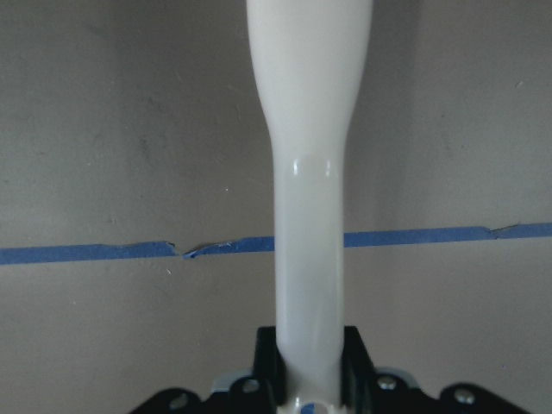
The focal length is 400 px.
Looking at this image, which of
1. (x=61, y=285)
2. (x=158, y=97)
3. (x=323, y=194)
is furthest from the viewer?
(x=61, y=285)

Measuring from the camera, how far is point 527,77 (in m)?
0.21

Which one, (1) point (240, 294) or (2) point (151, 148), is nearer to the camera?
(2) point (151, 148)

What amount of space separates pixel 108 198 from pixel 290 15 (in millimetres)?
137

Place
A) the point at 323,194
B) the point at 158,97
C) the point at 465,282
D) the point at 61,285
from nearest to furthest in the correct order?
the point at 323,194 → the point at 158,97 → the point at 61,285 → the point at 465,282

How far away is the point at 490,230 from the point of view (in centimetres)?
24.7

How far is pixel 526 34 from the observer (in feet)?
0.66

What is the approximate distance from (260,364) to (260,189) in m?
0.11

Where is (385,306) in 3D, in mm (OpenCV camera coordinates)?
(68, 67, 262)

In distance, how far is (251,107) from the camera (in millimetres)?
199

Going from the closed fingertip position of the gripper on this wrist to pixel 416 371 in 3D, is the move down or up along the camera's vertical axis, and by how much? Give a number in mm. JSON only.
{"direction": "down", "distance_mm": 62}

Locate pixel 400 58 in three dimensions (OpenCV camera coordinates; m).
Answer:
(0.059, -0.073, 0.198)

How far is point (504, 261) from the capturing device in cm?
25.9

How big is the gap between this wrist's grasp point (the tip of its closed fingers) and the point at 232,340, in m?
0.11

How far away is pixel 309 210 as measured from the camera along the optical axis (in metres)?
0.14

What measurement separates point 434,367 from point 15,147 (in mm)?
300

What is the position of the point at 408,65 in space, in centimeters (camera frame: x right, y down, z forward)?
(6.4, -7.0, 19.9)

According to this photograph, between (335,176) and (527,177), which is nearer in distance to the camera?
(335,176)

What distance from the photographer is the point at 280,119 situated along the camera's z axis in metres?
0.14

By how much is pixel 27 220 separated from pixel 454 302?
10.39 inches

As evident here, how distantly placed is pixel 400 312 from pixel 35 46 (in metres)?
0.25

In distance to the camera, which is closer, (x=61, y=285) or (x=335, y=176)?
(x=335, y=176)

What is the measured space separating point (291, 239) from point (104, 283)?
0.480 feet

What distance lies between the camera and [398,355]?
282 millimetres

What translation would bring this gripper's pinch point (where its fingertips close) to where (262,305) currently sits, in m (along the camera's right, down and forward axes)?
(-0.022, 0.004, 0.091)

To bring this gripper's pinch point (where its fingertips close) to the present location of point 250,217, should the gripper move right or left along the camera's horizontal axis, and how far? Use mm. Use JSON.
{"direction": "left", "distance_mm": 28}

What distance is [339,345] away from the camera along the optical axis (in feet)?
0.47
